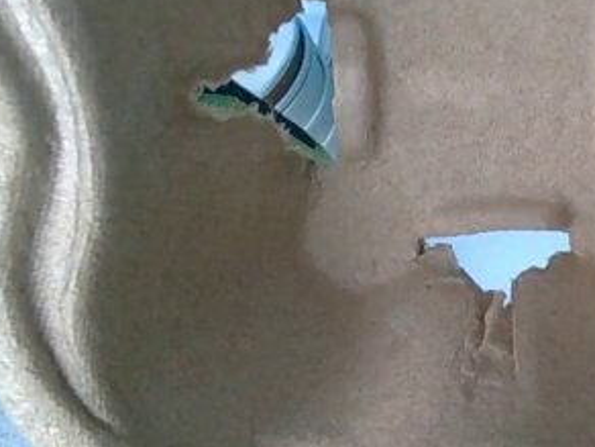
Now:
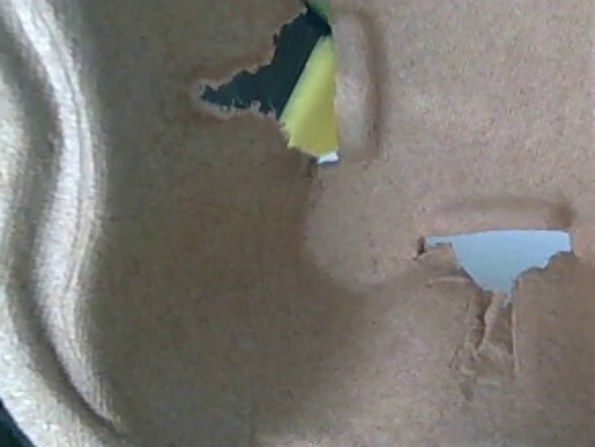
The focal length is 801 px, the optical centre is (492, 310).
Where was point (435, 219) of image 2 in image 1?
moved
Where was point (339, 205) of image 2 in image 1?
moved
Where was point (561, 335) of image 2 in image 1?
moved
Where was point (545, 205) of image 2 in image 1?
moved
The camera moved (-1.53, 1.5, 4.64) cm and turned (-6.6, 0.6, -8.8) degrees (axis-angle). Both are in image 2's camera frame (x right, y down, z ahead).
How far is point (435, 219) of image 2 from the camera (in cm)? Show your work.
Match in image 1: it moved, so can't triangulate
Depth ≈ 10.3 cm
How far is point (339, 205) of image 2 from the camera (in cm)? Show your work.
Match in image 1: it moved, so can't triangulate
Depth ≈ 9.9 cm
